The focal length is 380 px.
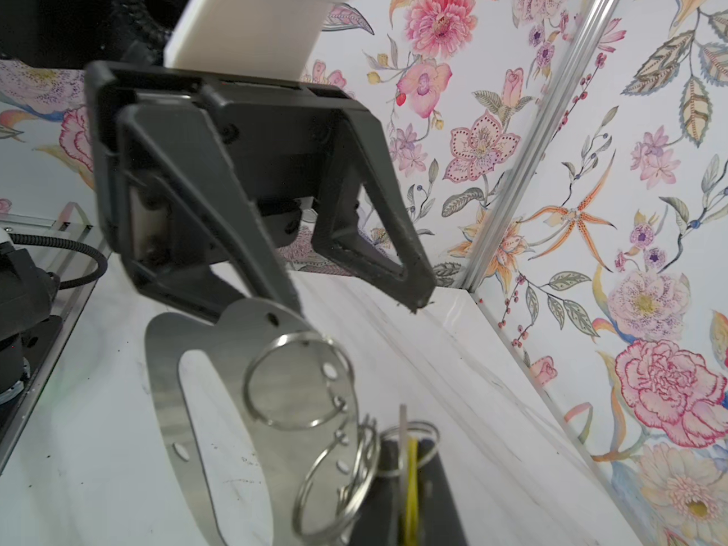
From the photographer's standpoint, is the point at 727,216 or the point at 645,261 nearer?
the point at 727,216

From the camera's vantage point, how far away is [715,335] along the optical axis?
18.64 inches

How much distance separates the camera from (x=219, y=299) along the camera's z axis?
129 millimetres

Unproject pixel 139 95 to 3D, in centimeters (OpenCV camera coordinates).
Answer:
(-7.0, -5.3, 12.4)

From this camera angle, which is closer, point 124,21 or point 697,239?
point 124,21

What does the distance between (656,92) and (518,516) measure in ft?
2.098

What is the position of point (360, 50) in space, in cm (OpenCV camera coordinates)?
(-0.3, -35.2, 61.6)

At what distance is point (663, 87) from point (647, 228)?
0.218m

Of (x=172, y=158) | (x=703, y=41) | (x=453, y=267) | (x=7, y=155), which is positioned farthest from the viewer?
(x=453, y=267)

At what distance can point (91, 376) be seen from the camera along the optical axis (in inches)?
18.48

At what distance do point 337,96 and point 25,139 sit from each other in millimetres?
647

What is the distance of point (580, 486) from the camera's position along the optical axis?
0.541m

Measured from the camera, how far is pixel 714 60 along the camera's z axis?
482 mm

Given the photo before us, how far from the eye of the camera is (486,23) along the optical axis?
631 mm

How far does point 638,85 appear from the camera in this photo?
584 mm

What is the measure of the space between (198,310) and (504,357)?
2.295 ft

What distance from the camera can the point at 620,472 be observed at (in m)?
0.578

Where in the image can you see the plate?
[203, 392]
